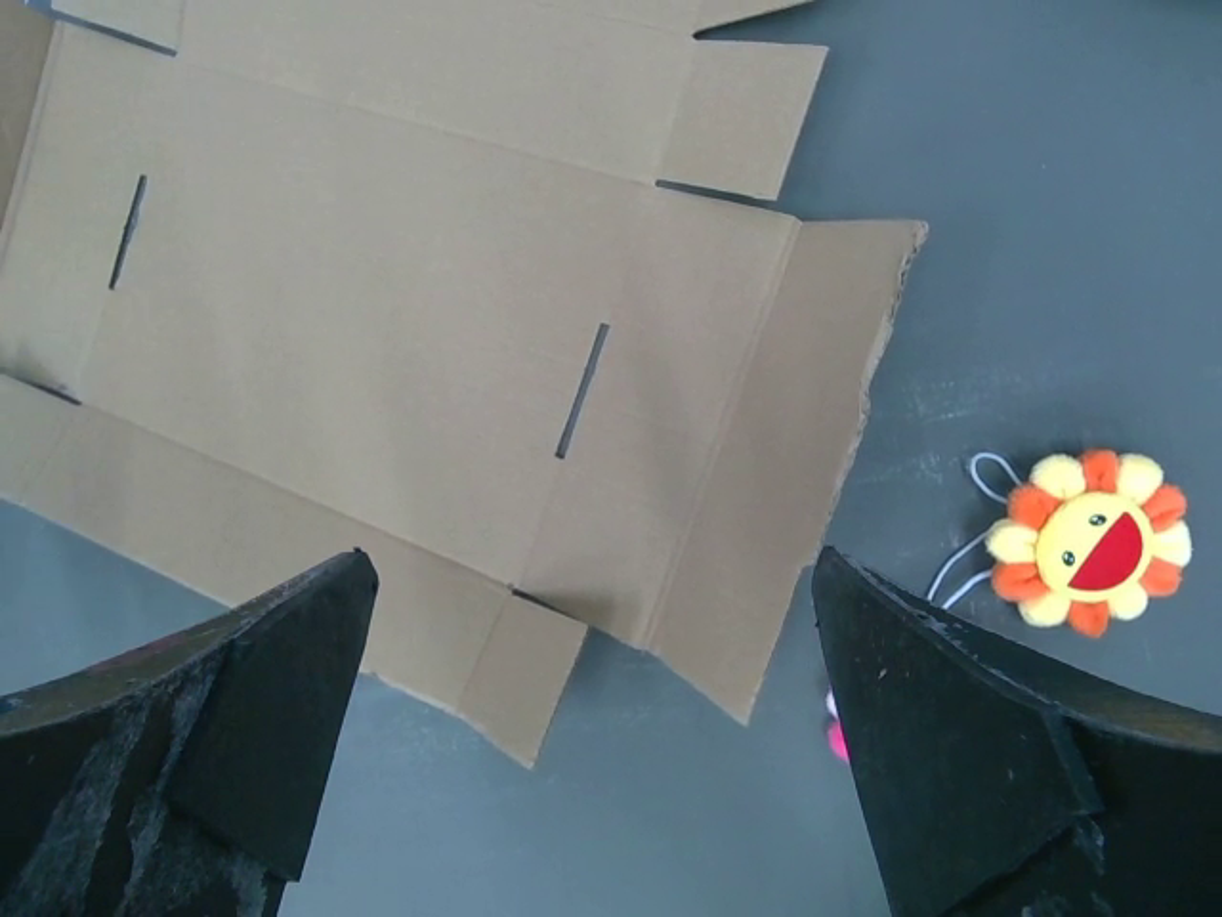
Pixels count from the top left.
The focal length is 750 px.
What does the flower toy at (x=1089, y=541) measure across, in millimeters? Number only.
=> 65
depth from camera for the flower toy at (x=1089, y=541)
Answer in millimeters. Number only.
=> 254
